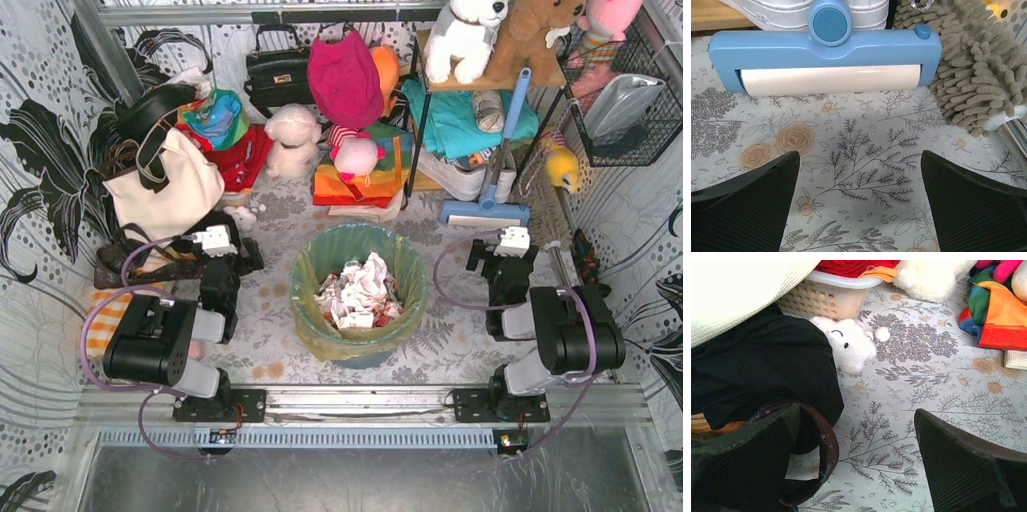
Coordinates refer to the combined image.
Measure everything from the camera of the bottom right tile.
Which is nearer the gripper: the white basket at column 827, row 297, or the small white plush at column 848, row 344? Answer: The small white plush
